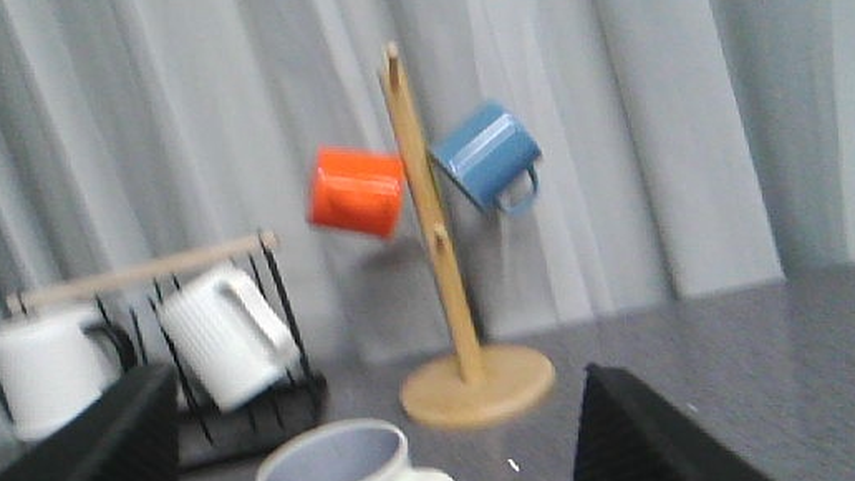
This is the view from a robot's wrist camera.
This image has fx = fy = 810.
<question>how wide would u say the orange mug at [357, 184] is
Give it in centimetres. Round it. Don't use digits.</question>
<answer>Eight centimetres</answer>
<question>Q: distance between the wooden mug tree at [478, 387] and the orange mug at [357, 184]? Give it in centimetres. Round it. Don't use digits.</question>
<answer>Twenty centimetres</answer>
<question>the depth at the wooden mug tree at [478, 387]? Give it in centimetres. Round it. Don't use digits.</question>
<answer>Sixty-nine centimetres</answer>
